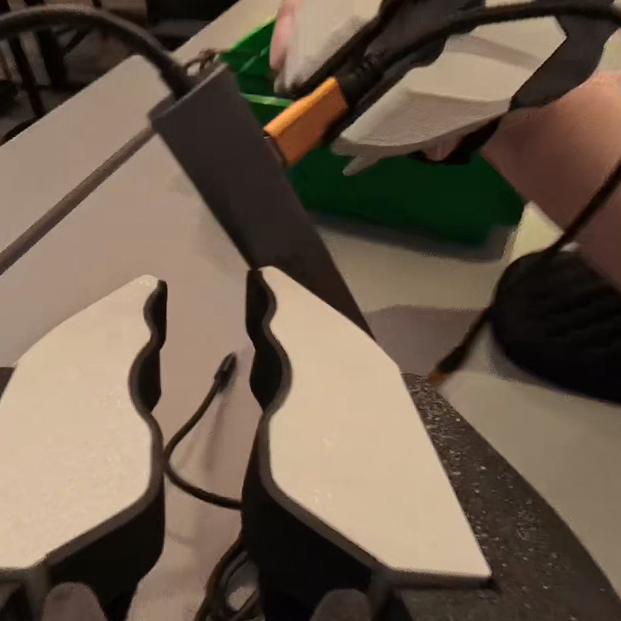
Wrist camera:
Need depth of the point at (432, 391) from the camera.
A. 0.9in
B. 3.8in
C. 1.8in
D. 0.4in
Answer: B
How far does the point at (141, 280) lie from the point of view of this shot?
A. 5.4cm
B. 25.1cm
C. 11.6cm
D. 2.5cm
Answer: C
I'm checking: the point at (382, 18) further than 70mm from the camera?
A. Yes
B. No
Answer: A
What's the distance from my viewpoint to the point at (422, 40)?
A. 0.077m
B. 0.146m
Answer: B
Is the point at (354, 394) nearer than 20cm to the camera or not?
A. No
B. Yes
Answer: B
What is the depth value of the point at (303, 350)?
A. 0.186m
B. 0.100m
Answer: B
